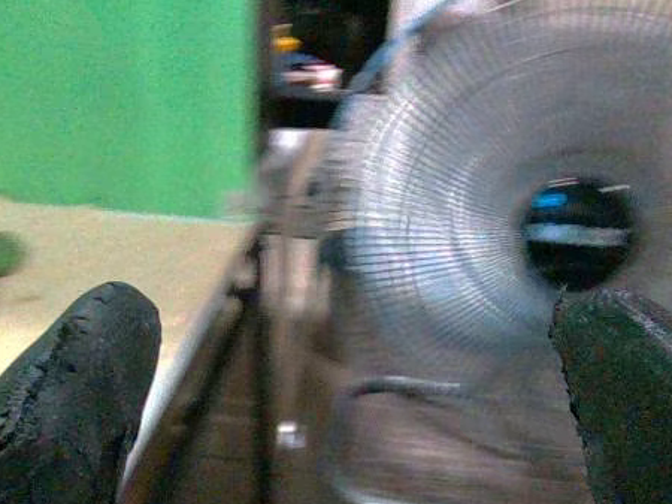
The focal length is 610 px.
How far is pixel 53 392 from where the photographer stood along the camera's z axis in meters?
0.066

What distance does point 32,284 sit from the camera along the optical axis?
448 millimetres

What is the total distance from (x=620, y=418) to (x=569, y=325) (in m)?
0.017

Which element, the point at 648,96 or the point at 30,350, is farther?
the point at 648,96

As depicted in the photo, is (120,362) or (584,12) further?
(584,12)

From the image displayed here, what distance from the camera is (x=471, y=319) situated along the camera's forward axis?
0.494m

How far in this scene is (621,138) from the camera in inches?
17.09

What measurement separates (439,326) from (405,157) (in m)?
0.141

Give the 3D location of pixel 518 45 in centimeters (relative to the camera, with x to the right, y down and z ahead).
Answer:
(13.6, -15.3, 45.9)

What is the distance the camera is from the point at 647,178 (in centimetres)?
43.3

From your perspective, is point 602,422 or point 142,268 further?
point 142,268

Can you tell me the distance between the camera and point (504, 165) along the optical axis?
0.470 meters

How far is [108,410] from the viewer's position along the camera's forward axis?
7.5 centimetres

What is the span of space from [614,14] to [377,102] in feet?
0.583

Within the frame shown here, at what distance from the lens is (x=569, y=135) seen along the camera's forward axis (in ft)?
1.471

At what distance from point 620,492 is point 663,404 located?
0.015 metres

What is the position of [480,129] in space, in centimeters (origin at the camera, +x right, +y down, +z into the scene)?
(11.1, -9.4, 47.4)

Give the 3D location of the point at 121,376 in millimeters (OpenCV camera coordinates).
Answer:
(-29, 17, 80)

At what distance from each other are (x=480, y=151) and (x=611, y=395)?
1.349 feet

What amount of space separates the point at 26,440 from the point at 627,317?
0.076 metres

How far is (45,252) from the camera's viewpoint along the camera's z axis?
505 mm
